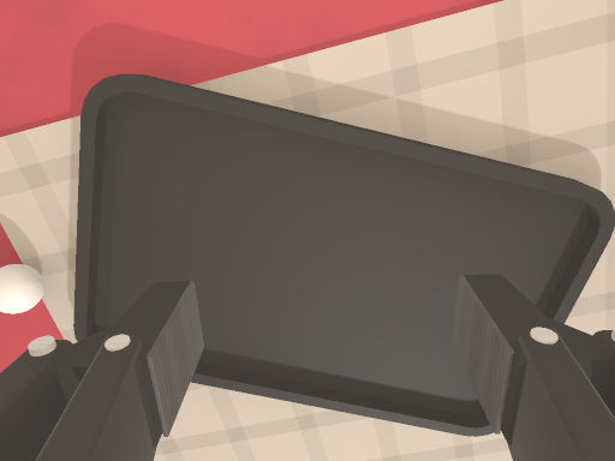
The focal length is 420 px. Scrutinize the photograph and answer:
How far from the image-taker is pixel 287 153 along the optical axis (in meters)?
0.201

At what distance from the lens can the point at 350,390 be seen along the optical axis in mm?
252

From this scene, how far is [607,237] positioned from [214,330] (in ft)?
0.680

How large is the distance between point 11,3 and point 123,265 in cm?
12.9

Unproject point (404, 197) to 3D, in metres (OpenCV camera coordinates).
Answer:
(0.048, -0.016, 0.208)

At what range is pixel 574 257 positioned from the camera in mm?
215

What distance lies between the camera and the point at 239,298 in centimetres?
23.1

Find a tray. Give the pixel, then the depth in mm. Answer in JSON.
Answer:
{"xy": [316, 245], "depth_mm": 218}

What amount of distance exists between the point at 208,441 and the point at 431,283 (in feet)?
0.578

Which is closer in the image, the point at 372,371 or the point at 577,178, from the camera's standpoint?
the point at 577,178

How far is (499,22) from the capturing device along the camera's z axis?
18.2 cm

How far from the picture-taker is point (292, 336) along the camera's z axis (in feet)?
0.784

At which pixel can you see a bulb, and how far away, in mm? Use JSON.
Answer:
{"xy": [19, 288], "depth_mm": 210}

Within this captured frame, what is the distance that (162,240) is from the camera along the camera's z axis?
0.718 feet

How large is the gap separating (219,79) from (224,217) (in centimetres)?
6.6

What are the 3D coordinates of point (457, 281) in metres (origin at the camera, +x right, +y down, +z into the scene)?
(0.080, 0.027, 0.224)

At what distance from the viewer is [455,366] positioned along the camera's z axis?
245 mm

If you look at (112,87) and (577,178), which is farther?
(577,178)
